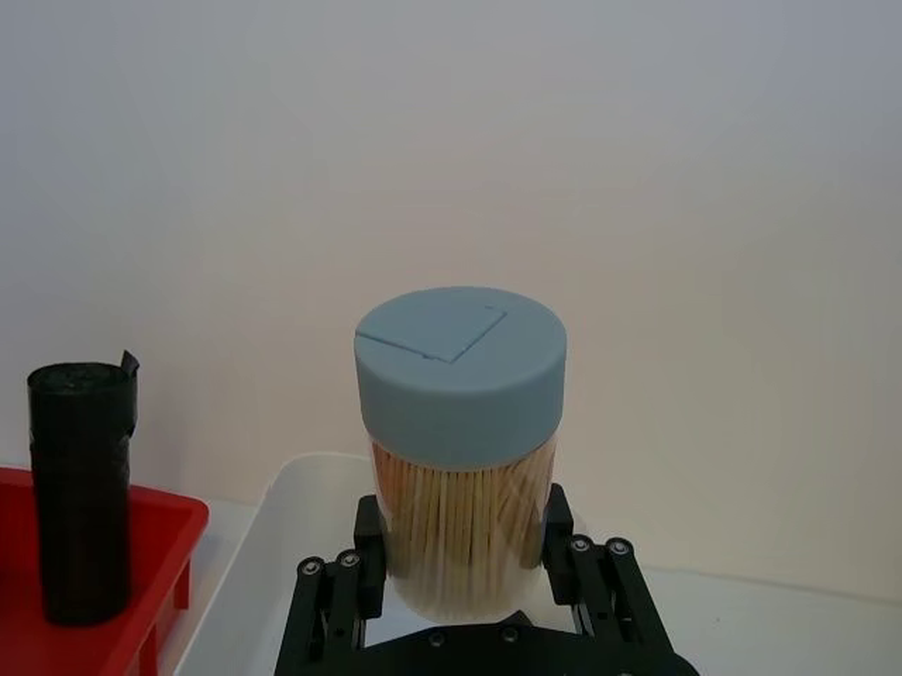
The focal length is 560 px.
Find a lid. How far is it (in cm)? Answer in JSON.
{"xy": [458, 362], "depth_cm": 10.6}
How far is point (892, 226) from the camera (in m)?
0.38
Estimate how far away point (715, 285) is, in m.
0.39
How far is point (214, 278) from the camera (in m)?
0.39
